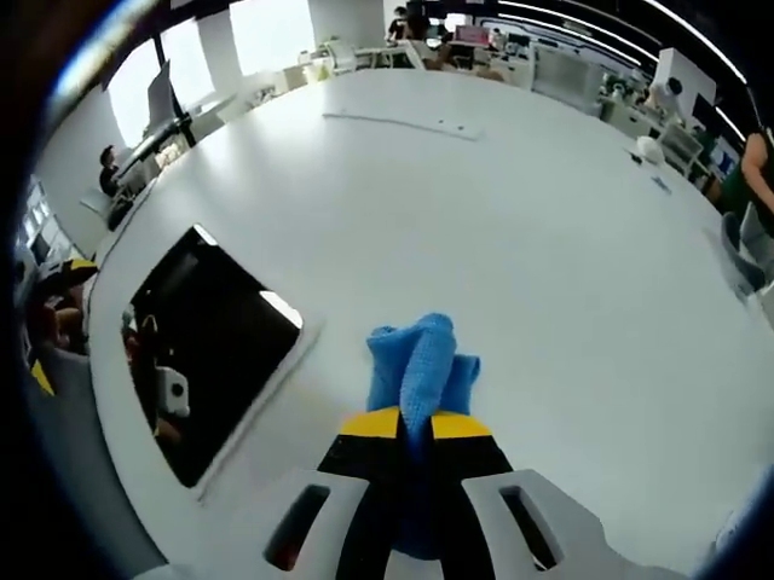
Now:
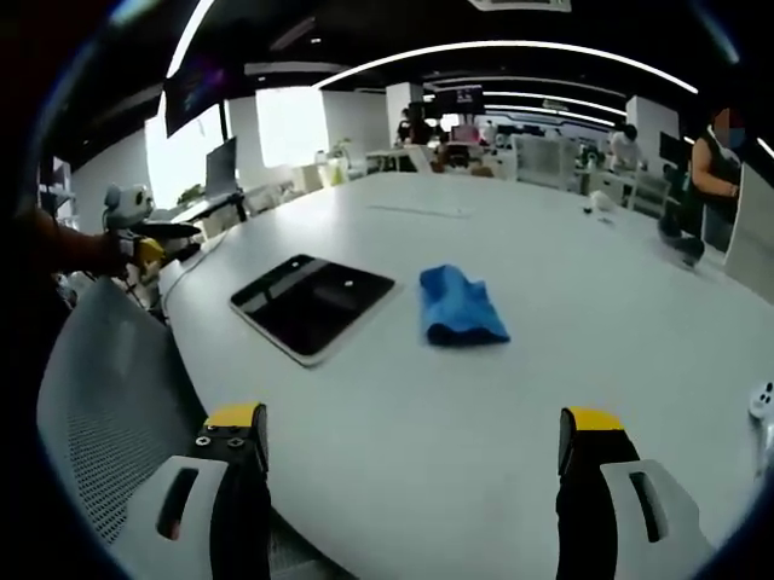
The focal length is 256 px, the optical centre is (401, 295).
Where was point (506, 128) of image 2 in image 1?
[518, 38]
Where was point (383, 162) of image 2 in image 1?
[375, 59]
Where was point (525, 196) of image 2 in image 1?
[554, 116]
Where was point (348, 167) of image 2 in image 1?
[335, 66]
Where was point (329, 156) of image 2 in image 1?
[314, 56]
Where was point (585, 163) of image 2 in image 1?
[610, 92]
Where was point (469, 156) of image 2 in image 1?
[475, 59]
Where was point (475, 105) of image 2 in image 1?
[487, 10]
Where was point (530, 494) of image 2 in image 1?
out of view
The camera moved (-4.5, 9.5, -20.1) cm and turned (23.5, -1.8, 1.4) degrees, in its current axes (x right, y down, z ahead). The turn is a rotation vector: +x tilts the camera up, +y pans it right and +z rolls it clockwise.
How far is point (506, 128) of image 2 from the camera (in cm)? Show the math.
In image 1: (518, 38)
Lens distortion: too large to triangulate
Depth by eye ≈ 501.3 cm
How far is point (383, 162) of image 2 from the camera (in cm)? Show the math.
In image 1: (375, 59)
Lens distortion: too large to triangulate
Depth by eye ≈ 367.7 cm
